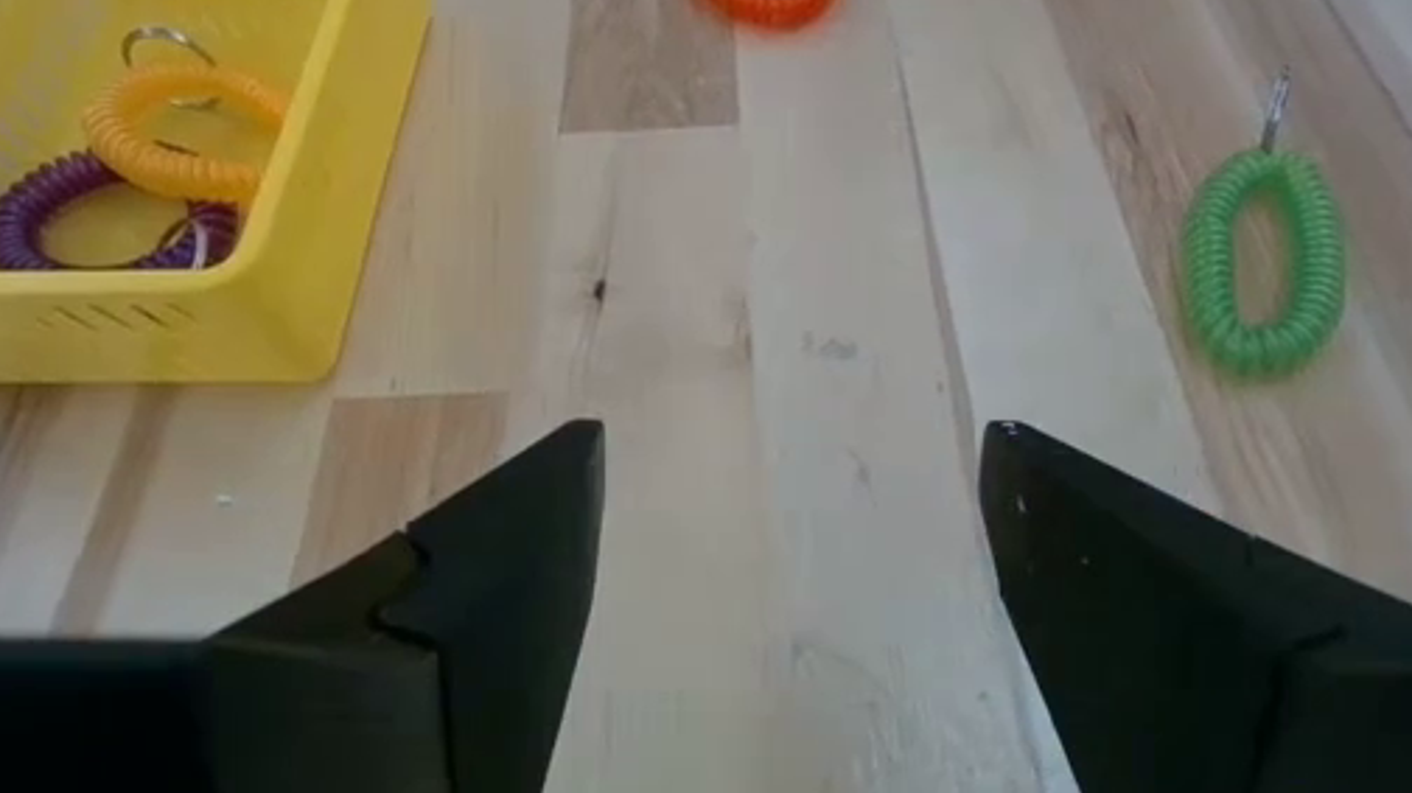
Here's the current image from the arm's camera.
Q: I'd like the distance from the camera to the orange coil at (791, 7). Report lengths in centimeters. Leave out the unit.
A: 24.7
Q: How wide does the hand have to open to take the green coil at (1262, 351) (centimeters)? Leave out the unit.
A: 3.3
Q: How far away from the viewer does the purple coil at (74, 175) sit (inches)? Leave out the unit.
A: 8.4
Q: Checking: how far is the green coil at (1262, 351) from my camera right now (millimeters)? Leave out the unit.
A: 186
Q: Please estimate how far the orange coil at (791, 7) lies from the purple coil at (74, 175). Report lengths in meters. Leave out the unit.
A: 0.183
